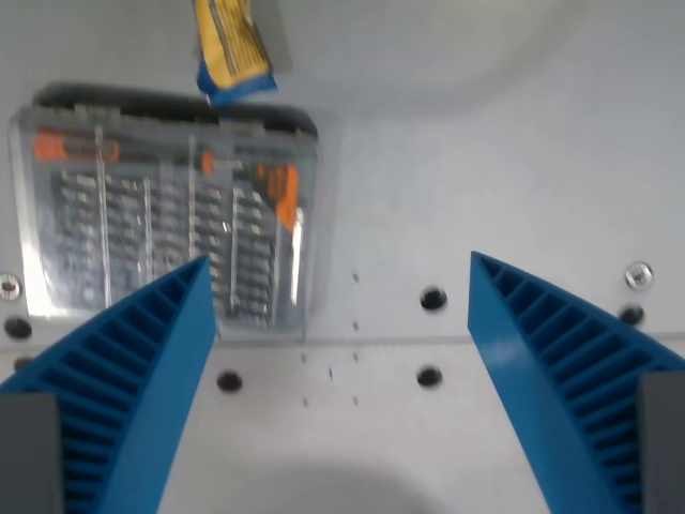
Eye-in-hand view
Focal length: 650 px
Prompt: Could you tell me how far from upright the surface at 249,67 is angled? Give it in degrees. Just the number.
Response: 59

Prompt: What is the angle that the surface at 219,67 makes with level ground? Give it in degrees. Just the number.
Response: 12

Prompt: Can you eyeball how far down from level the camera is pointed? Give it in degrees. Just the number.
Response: 67

